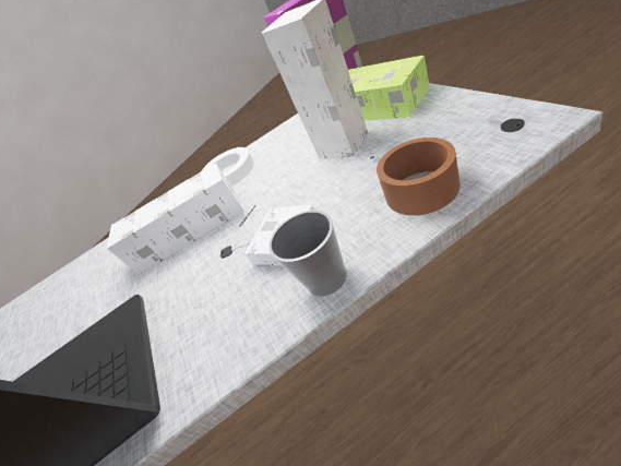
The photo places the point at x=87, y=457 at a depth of 328 mm.
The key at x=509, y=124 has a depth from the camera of 452 mm.
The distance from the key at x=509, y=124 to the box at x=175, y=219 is 507 mm.
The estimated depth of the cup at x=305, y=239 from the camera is 392 mm.
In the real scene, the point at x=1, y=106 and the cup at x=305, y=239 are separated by 2728 mm, point to point.
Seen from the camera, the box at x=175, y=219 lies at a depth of 543 mm.
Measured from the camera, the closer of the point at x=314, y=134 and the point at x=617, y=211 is the point at x=314, y=134.
